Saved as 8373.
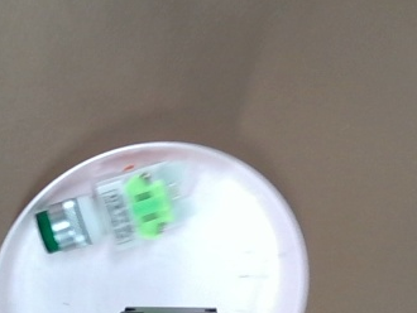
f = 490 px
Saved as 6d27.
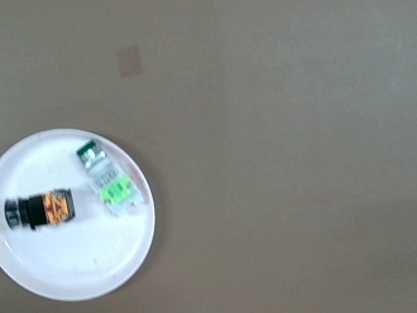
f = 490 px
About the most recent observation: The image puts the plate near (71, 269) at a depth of 0.539 metres.
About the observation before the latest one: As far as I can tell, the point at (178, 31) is 0.281 metres from the camera.
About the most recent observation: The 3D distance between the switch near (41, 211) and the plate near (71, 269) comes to 0.079 metres.
